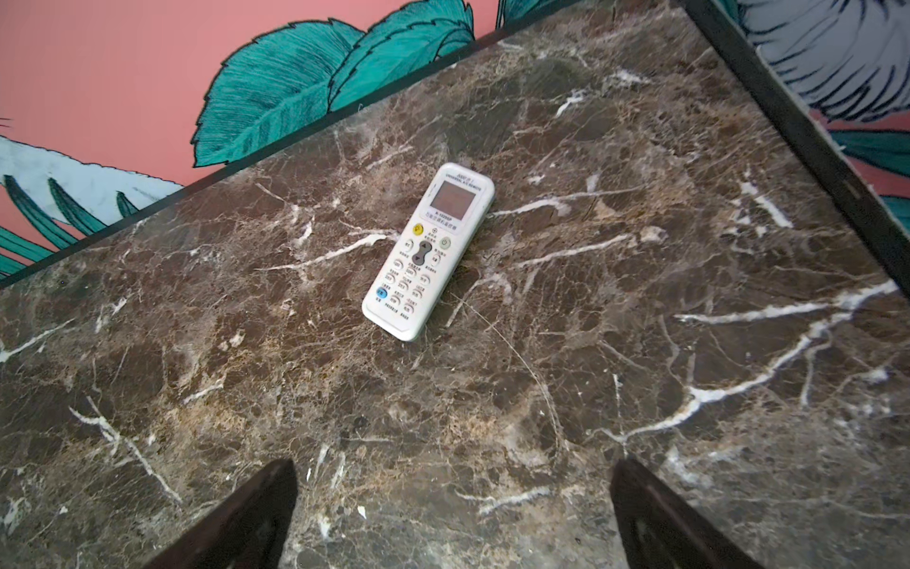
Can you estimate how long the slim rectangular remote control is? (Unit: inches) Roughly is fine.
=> 5 inches
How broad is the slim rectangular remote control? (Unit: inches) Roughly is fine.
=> 2 inches
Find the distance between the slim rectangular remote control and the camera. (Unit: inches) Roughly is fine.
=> 9 inches
